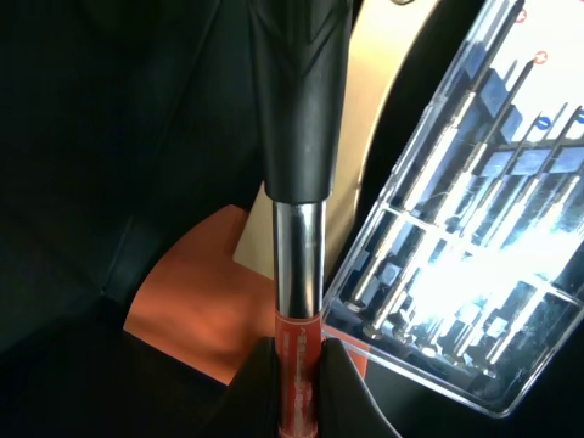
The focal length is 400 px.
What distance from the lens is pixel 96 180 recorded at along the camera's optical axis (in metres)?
0.133

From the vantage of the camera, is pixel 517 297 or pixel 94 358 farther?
pixel 94 358

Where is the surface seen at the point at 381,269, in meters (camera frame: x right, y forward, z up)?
(0.030, 0.130, -0.017)

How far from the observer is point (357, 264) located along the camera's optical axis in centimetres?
13.1

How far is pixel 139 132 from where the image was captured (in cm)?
14.0

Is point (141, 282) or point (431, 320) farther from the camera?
point (141, 282)

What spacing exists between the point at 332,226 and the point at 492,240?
51mm

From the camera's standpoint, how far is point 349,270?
0.132 m

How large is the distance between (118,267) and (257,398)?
4.96 inches

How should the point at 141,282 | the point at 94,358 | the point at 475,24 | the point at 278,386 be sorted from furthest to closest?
the point at 141,282
the point at 94,358
the point at 475,24
the point at 278,386

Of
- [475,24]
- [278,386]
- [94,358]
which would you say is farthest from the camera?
[94,358]

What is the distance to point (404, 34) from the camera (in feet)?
0.380

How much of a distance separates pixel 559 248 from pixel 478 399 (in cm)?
5.9

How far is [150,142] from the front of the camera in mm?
148

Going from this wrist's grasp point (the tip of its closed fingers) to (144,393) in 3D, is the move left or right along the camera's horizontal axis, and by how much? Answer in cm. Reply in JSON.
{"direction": "left", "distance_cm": 5.6}

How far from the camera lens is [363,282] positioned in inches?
5.18

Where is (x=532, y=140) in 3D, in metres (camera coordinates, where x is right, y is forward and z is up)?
(0.073, 0.117, 0.024)

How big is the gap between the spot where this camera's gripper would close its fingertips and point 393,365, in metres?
0.056

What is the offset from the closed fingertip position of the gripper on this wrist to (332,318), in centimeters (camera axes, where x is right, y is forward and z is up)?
(1.2, 4.0, 0.0)

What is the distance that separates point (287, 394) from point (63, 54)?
0.315 ft

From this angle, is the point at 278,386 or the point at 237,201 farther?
the point at 237,201

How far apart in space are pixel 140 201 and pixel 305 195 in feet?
0.361

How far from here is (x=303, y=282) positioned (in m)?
0.076

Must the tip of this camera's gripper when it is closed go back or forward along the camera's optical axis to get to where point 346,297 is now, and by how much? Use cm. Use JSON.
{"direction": "forward", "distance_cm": 3.8}

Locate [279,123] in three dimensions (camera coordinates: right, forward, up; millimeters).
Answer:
(-2, 65, 16)

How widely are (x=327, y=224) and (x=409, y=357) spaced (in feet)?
0.178

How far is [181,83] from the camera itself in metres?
0.143
